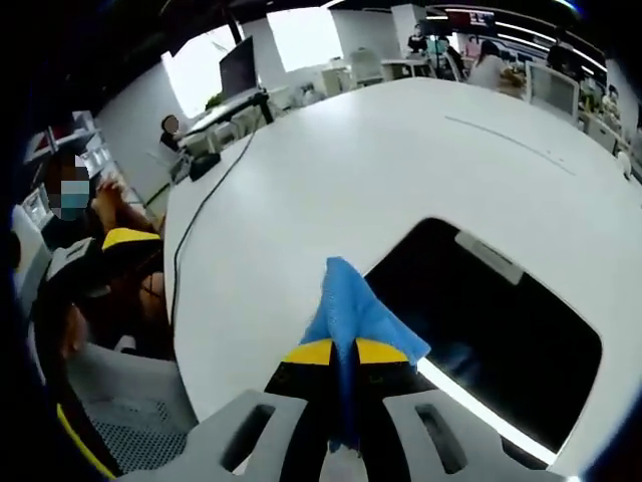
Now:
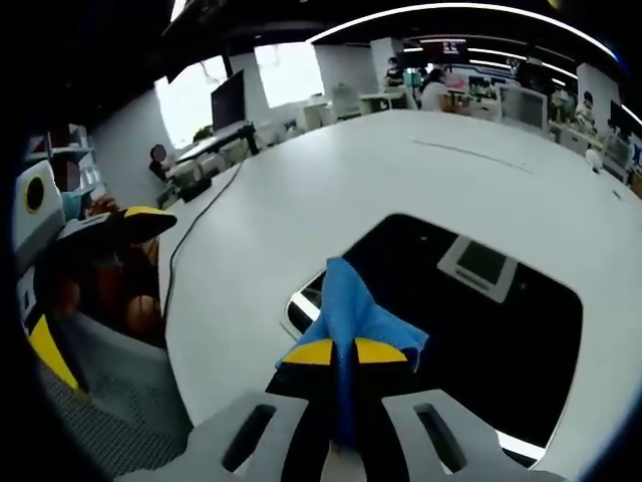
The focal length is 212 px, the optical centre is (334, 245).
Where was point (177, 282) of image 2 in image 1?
[183, 279]
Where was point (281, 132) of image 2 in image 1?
[298, 95]
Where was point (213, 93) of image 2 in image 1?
[221, 62]
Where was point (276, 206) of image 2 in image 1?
[289, 191]
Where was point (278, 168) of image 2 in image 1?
[292, 142]
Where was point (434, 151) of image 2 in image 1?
[466, 132]
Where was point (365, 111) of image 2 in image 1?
[387, 77]
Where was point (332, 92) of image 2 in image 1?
[351, 57]
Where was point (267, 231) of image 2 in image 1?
[278, 224]
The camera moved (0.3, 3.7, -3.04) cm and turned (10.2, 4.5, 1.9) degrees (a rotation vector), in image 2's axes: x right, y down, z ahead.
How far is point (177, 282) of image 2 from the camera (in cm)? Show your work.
Match in image 1: (183, 279)
Lens distortion: too large to triangulate
Depth ≈ 21.9 cm
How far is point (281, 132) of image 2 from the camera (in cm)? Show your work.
Match in image 1: (298, 95)
Lens distortion: too large to triangulate
Depth ≈ 438.7 cm
